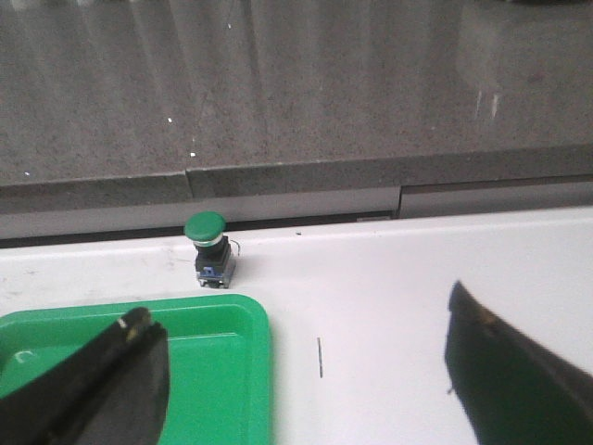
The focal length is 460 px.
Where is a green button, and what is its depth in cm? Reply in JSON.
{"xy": [205, 226], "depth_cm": 42.3}
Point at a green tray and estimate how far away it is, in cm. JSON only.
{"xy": [219, 334], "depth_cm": 41.6}
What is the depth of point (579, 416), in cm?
6.6
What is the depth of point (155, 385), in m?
0.11
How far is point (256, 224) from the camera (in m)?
0.53
